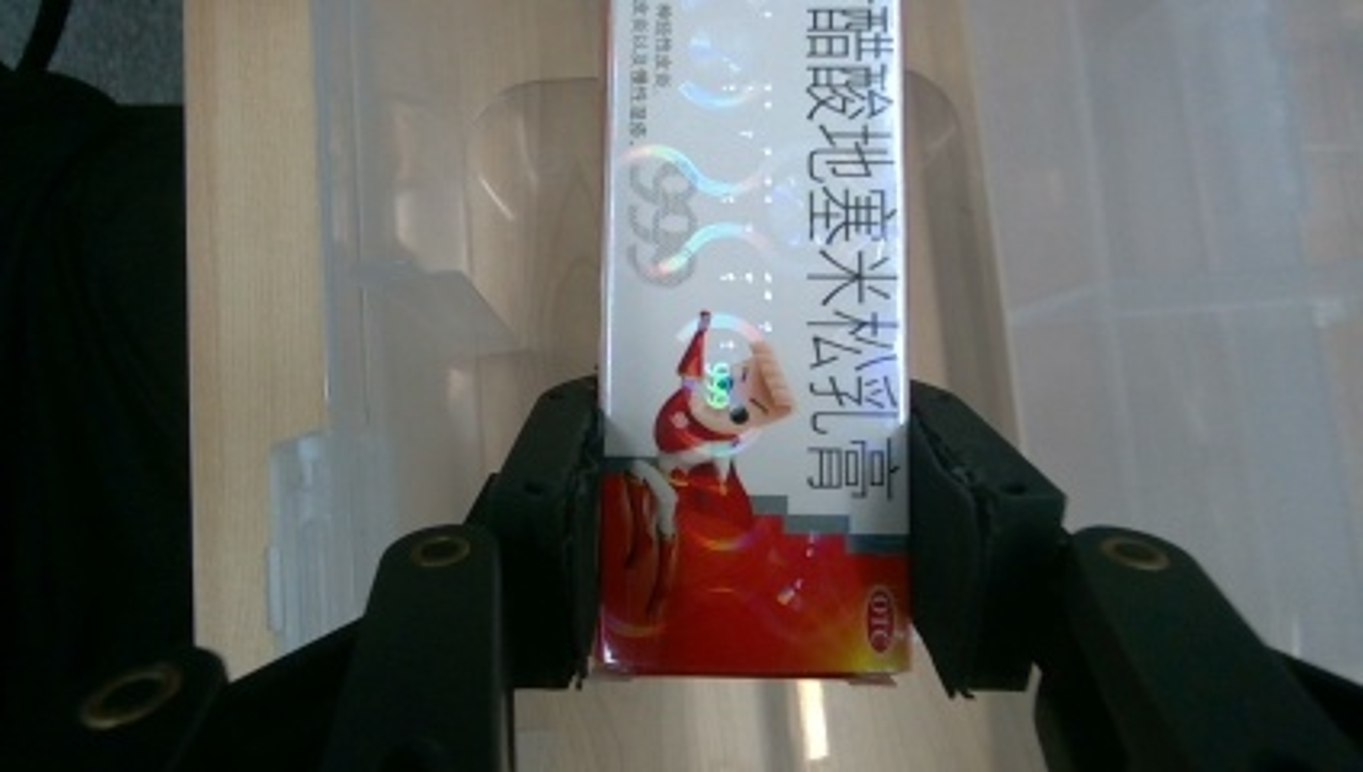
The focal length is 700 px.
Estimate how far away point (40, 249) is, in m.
0.268
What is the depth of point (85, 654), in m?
0.259
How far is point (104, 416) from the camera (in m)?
0.265
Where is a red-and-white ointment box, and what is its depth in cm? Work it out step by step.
Location: (753, 358)
Edge pixels: (605, 337), (904, 337)
Apparent span = 904 - 605 = 299 px
Real span ≈ 4.0 cm
Depth = focal length × real span / apparent span = 700 × 4.0 / 299 = 9.4 cm
